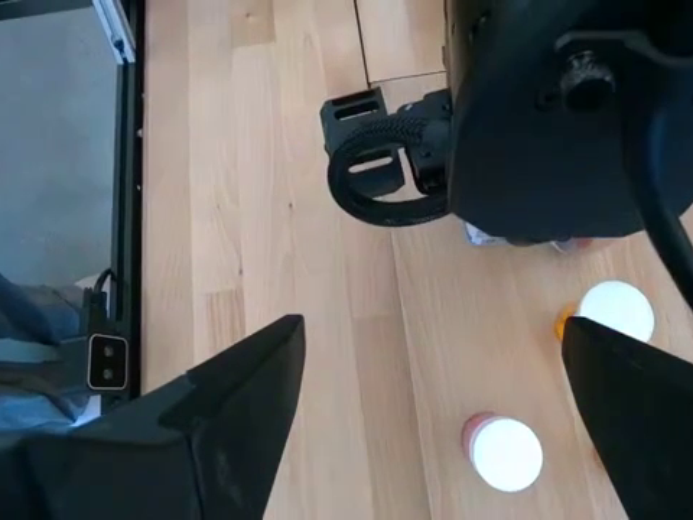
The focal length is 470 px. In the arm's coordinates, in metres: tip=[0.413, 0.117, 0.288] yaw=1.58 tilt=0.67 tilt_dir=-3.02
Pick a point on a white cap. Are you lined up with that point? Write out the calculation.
White cap: pixel (615, 305)
Spot straight below the gripper: (432, 385)
Error right in the image ≈ 0.115 m
Error up in the image ≈ 0.046 m
Image right, in the arm's axes = (cos(yaw), sin(yaw)) = (cos(1.58), sin(1.58)) = (-0.009, 1.000)
Image up, in the arm's axes = (-sin(yaw), cos(yaw)) = (-1.000, -0.009)
Move = error right · image right + error up · image up = 0.115 · (-0.009, 1.000) + 0.046 · (-1.000, -0.009) = (-0.047, 0.115) m
Goal = tip + move = (0.413, 0.117) + (-0.047, 0.115) = (0.366, 0.232) m
Distance to move = √((-0.047)² + 0.115²) = 0.124 m
Lined up (within 0.02 m)? 0.124 ≥ 0.02, so no
